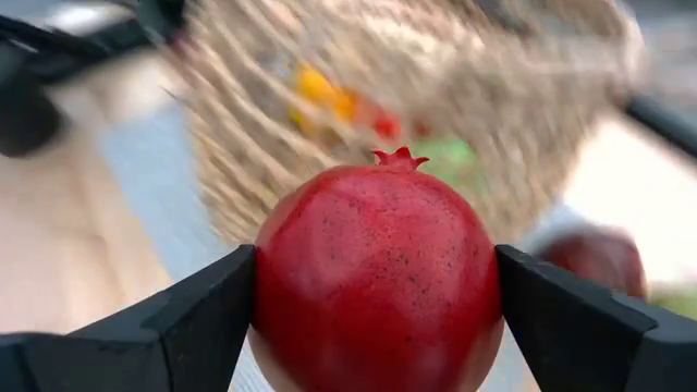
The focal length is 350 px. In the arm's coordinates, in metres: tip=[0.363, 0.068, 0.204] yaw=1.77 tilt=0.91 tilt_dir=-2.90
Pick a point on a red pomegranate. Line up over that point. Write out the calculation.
Red pomegranate: pixel (377, 277)
Spot straight below the gripper: (380, 259)
Offset right in the picture ≈ -0.002 m
Offset up in the picture ≈ -0.014 m
Picture right, in the arm's axes = (cos(yaw), sin(yaw)) = (cos(1.77), sin(1.77)) = (-0.198, 0.980)
Picture up, in the arm's axes = (-sin(yaw), cos(yaw)) = (-0.980, -0.198)
Move = offset right · picture right + offset up · picture up = -0.002 · (-0.198, 0.980) + (-0.014) · (-0.980, -0.198) = (0.014, 0.001) m
Target = tip + move = (0.363, 0.068) + (0.014, 0.001) = (0.377, 0.069) m
Distance to move = √(0.014² + 0.001²) = 0.014 m
Lined up already (within 0.02 m)? 0.014 < 0.02, so yes
